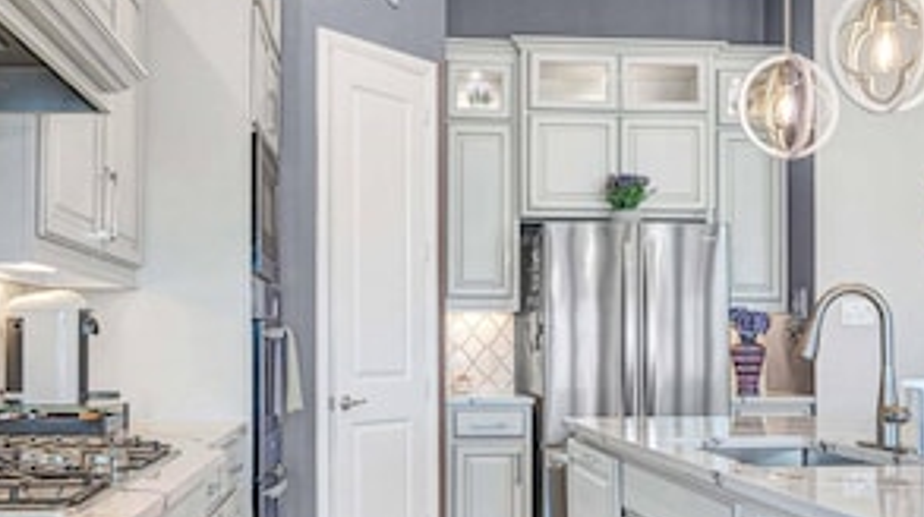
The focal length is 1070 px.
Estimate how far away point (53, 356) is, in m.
2.852
